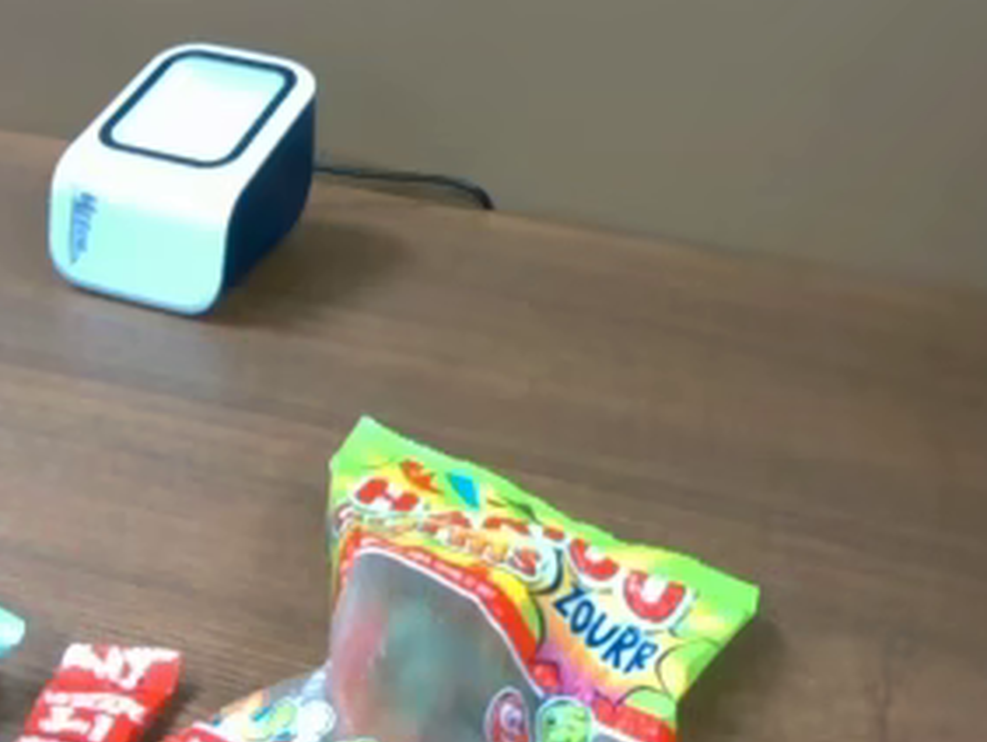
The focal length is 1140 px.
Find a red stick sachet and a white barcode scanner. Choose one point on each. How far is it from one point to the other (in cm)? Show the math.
Red stick sachet: at (103, 698), depth ≈ 30.1 cm
White barcode scanner: at (183, 176), depth ≈ 49.5 cm
Difference across the image ≈ 15.4 cm
Depth difference = 49.5 - 30.1 = 19.4 cm
Total distance = √(difference across the image² + depth difference²) = √(15.4² + 19.4²) = 24.8 cm
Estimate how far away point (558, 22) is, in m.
0.602
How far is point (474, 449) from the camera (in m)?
0.438
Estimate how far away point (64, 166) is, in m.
0.505
